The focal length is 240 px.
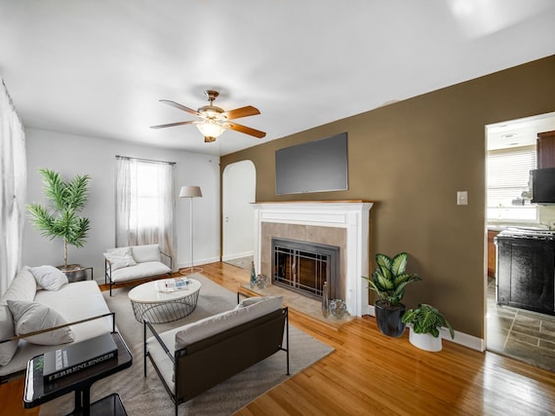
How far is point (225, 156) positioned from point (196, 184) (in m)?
1.01

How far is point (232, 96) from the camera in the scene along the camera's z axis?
8.84 feet

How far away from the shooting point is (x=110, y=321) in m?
2.50

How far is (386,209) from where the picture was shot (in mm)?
3104

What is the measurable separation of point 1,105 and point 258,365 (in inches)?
134

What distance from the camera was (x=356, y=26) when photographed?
66.5 inches

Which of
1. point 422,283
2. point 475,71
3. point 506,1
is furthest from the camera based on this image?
point 422,283

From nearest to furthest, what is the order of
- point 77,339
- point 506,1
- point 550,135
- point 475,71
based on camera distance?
point 506,1
point 77,339
point 475,71
point 550,135

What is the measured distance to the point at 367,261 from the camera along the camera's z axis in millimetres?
3205

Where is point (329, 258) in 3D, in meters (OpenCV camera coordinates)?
(0.73, 0.73, 3.47)

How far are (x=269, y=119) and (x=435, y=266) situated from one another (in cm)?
278

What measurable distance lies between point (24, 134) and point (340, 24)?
4676 mm

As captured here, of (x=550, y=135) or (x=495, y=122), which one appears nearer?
(x=495, y=122)

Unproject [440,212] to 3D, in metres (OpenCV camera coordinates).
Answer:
(1.75, 0.05, 2.68)

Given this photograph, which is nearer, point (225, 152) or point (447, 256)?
point (447, 256)

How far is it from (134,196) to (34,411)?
3607 mm

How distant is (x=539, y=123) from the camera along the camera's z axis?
11.1ft

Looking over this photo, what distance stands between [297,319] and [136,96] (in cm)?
329

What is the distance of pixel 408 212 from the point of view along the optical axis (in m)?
2.92

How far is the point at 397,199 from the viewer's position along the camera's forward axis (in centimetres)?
301

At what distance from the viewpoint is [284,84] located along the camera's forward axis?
2467 mm

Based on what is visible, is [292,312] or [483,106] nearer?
[483,106]

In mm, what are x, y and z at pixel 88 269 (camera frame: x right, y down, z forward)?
(-3282, 1062, 3989)
